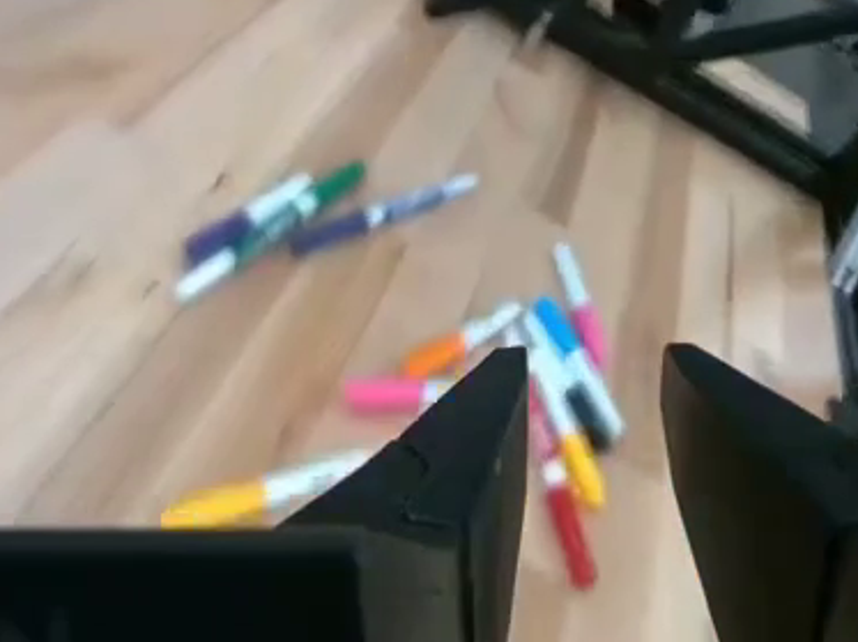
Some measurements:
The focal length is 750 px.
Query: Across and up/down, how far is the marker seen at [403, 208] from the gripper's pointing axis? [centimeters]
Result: 8.7 cm left, 6.8 cm down
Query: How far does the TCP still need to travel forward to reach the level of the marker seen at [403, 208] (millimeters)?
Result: 319 mm
